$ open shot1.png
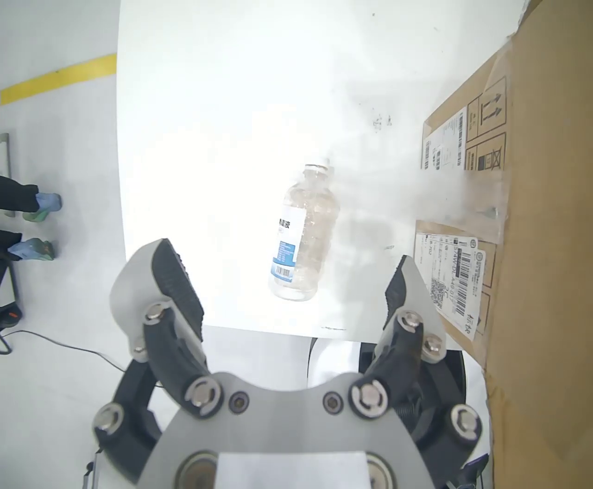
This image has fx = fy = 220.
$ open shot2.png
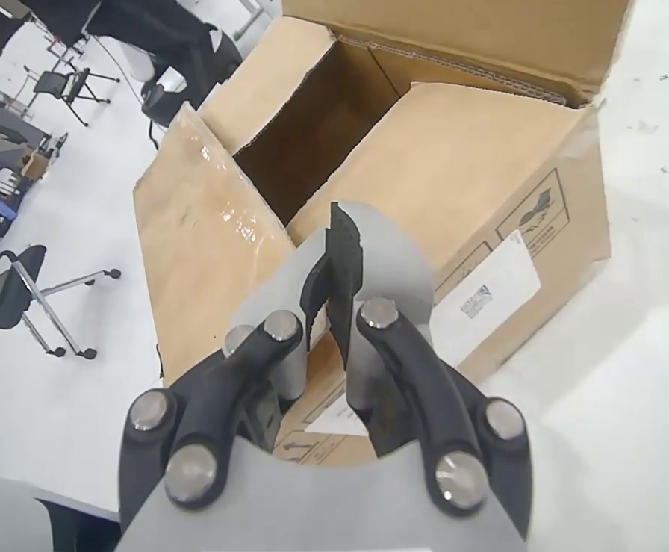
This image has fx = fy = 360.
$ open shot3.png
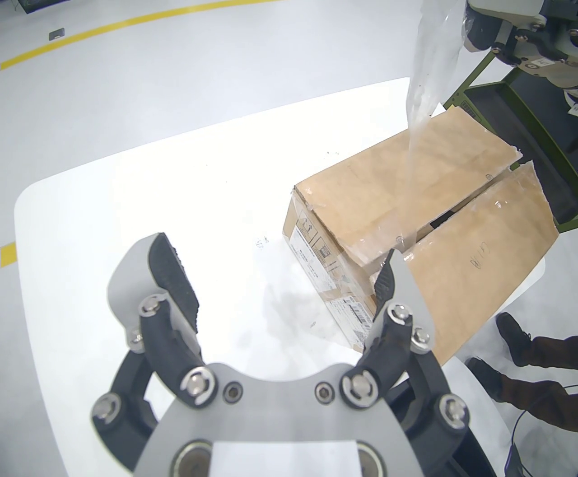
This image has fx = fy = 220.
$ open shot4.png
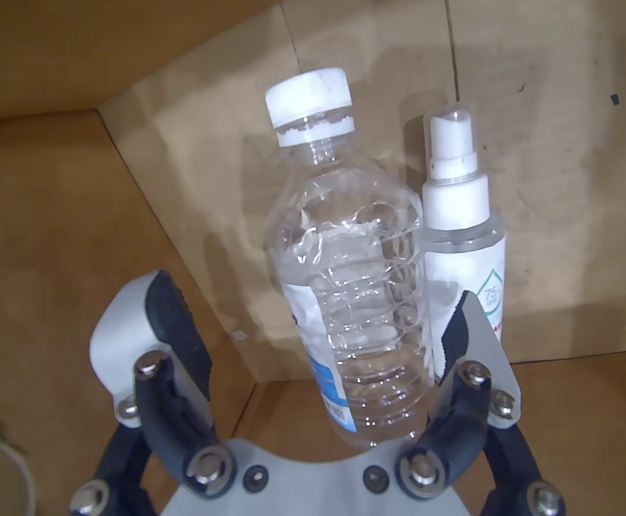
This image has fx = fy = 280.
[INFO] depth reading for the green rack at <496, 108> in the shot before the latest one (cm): 84.0
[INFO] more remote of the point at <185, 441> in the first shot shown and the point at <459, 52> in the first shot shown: point at <459, 52> in the first shot shown
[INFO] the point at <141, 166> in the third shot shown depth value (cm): 40.9
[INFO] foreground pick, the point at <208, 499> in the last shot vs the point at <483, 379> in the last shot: point at <208, 499> in the last shot
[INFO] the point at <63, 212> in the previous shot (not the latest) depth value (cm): 36.8
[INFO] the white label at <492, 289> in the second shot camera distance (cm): 18.0
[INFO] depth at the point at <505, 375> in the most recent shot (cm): 8.1
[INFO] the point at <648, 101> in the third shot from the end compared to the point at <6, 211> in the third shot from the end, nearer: point at <648, 101> in the third shot from the end
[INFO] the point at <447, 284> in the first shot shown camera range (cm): 21.3
